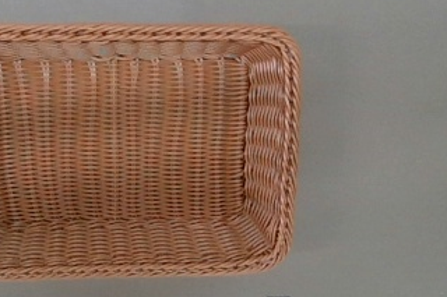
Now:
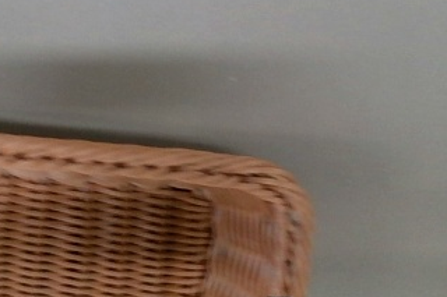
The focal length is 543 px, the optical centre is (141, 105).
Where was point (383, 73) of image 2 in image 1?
out of view
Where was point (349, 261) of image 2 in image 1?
[329, 95]
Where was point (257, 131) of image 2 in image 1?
[268, 23]
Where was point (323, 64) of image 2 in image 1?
out of view
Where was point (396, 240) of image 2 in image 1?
[354, 79]
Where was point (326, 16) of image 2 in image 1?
out of view
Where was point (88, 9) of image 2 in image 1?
out of view
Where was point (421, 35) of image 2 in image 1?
out of view
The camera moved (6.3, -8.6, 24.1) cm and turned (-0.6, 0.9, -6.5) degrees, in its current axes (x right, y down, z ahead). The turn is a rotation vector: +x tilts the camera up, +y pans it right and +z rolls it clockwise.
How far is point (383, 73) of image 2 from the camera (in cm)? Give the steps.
Match in image 1: out of view, so can't triangulate
Depth by eye ≈ 29.1 cm
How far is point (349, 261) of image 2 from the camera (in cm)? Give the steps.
Match in image 1: (329, 95)
Lens distortion: small
Without the rotation = (329, 95) rotated by (0.6, -0.9, 6.5) degrees = (320, 110)
Disparity in y = 110 − 261 = -151 px
Pixels from centre = 110 − 105 = 5 px
Depth = (focal length × move down − pixels from centre × move ahead) / disparity = (543 × (-8.6) − 5 × 24.1) / (-151) = (-4669.8 − 120.5) / (-151) = -4790.3 / (-151) = 31.7 cm
